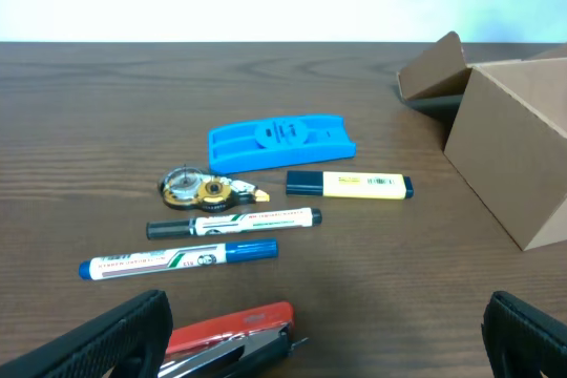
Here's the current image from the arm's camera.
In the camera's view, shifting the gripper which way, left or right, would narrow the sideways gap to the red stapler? left
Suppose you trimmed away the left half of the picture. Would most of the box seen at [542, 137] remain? yes
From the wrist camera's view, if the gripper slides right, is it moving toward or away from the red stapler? away from
